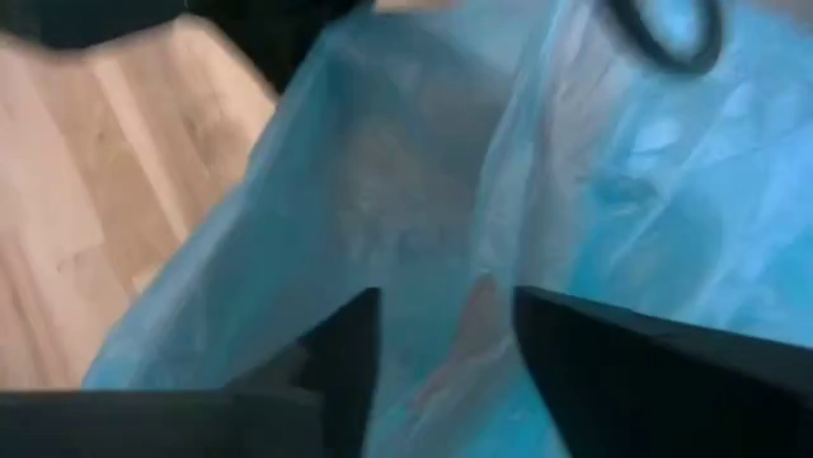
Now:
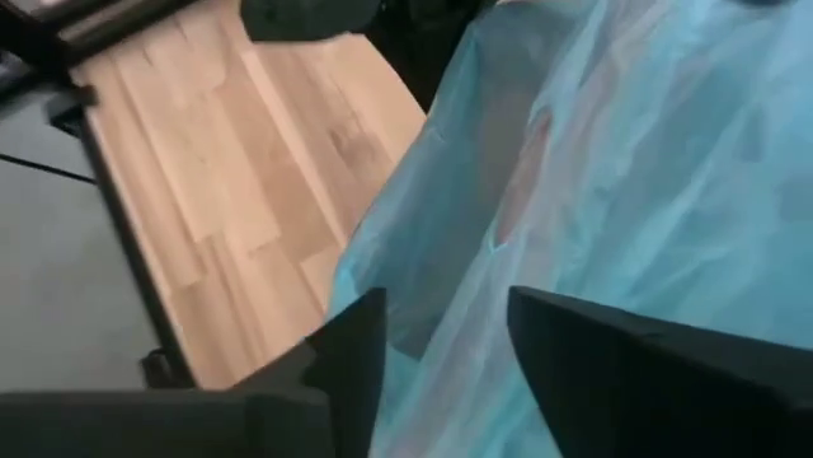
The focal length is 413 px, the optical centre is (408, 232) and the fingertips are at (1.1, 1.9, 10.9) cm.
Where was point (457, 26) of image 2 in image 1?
[311, 27]
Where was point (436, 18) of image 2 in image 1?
[297, 13]
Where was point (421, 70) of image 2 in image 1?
[278, 62]
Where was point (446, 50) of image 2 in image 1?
[297, 55]
